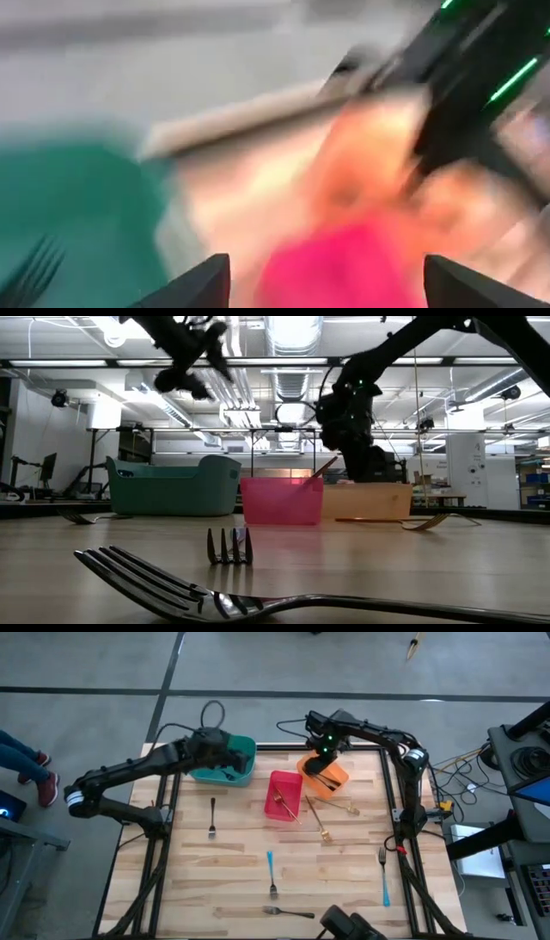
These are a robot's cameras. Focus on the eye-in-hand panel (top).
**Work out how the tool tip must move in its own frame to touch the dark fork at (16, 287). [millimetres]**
left by 218 mm, down by 100 mm, forward by 146 mm

